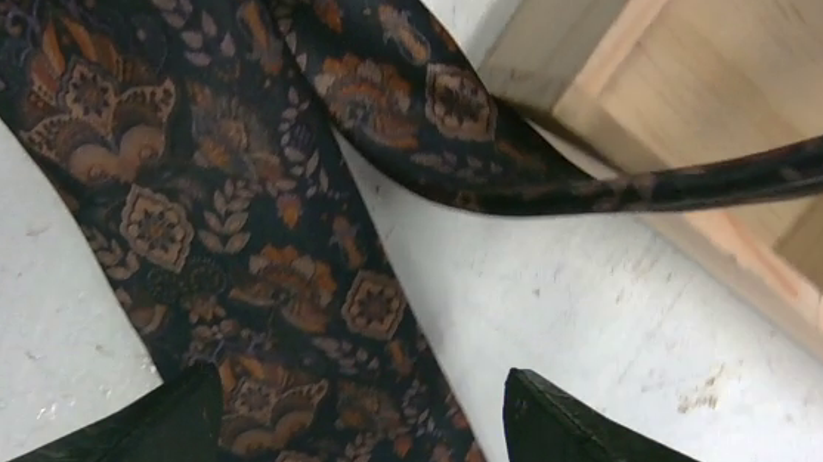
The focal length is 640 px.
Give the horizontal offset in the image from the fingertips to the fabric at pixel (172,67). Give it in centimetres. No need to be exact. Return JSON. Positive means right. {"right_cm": -4}
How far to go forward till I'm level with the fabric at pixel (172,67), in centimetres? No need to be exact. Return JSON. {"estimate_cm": 4}
